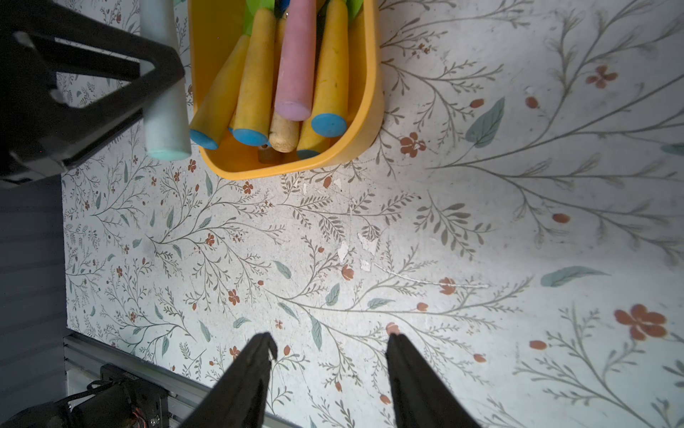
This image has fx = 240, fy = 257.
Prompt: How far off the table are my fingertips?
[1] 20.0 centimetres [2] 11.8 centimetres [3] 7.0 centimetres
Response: 2

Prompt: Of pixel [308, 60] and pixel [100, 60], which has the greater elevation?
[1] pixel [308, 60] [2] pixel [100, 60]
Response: 2

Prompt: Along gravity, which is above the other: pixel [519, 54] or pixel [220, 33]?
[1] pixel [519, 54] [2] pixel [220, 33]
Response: 2

